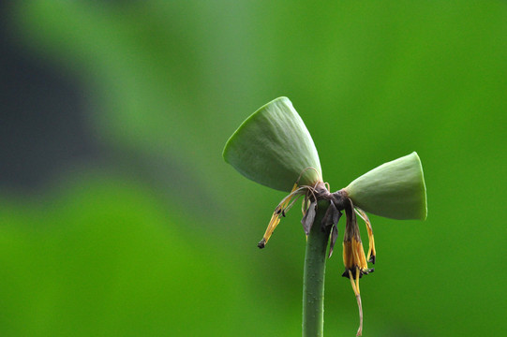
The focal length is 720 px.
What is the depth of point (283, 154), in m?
0.314
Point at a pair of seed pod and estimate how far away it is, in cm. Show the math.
Pixel: (300, 163)
Edges: (232, 135), (425, 202)
Apparent size = √((425 - 232)² + (202 - 135)²) = 204 px
Real size ≈ 8.9 cm
Distance from the camera = focal length · real size / apparent size = 720 · 8.9 / 204 = 31.4 cm
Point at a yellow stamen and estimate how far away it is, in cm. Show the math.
Pixel: (276, 216)
Edges: (260, 246), (296, 183)
Apparent size = √((296 - 260)² + (246 - 183)²) = 73 px
Real size ≈ 3.3 cm
Distance from the camera = focal length · real size / apparent size = 720 · 3.3 / 73 = 32.5 cm
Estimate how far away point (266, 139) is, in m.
0.311
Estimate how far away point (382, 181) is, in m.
0.306
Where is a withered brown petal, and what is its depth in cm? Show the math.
Pixel: (309, 217)
Edges: (305, 232), (314, 201)
Apparent size = √((314 - 305)² + (232 - 201)²) = 32 px
Real size ≈ 1.3 cm
Distance from the camera = focal length · real size / apparent size = 720 · 1.3 / 32 = 29.2 cm
